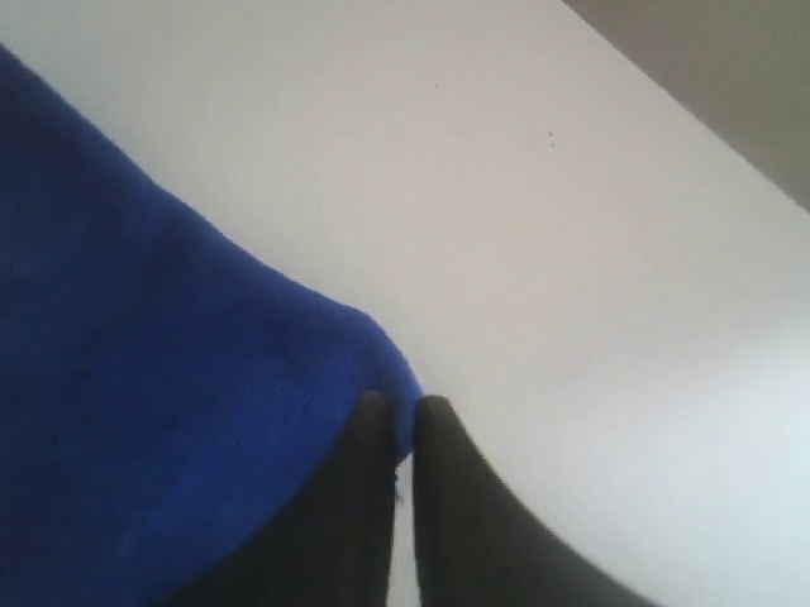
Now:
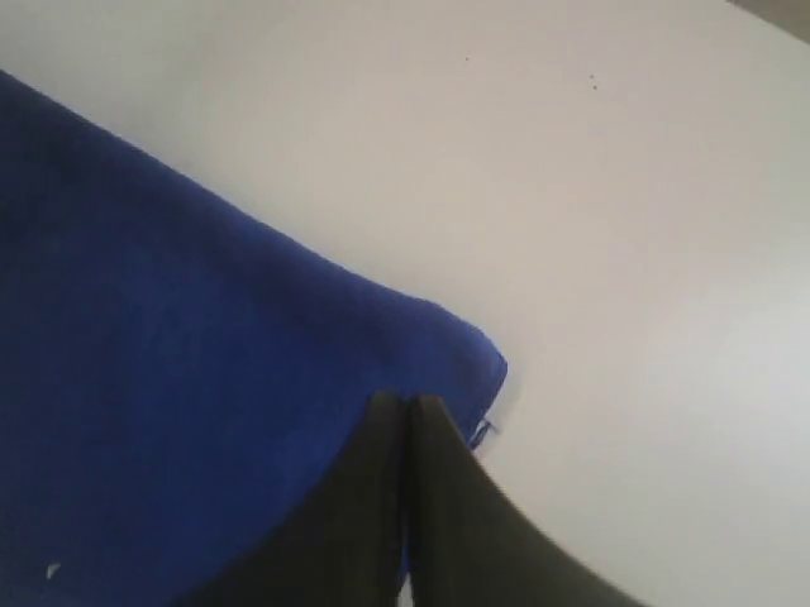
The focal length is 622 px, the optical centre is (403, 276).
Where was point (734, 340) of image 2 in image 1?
[660, 426]
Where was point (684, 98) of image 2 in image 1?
[631, 181]
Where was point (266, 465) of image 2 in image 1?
[129, 484]
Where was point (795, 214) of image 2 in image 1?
[721, 312]
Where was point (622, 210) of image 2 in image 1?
[566, 273]
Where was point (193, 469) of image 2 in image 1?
[29, 475]
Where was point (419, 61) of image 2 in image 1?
[387, 81]
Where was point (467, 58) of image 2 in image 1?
[435, 92]
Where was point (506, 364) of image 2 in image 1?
hidden
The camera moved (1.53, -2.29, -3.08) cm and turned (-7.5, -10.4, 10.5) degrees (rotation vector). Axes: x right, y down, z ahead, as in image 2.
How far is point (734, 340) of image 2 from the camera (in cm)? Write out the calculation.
Match in image 1: (660, 426)
Lens distortion: small
With the camera's turn undone = (660, 426) rotated by (7.5, 10.4, -10.5) degrees = (816, 289)
Shift in x = 816 - 734 = 82 px
Pixels from centre = 816 - 403 = 413 px
Depth = (focal length * move right - pixels from centre * move ahead) / shift = (622 * 1.53 - 413 * (-3.08)) / 82 = (951.66 - (-1272.04)) / 82 = 2223.7 / 82 = 27.1 cm
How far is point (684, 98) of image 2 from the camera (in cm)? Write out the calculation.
Match in image 1: (631, 181)
Lens distortion: small
With the camera's turn undone = (631, 181) rotated by (7.5, 10.4, -10.5) degrees = (748, 26)
Shift in y = 26 - 98 = -72 px
Pixels from centre = 26 - 276 = -250 px
Depth = (focal length * move down - pixels from centre * move ahead) / shift = (622 * (-2.29) - (-250) * (-3.08)) / (-72) = (-1424.38 - 770) / (-72) = -2194.38 / (-72) = 30.5 cm
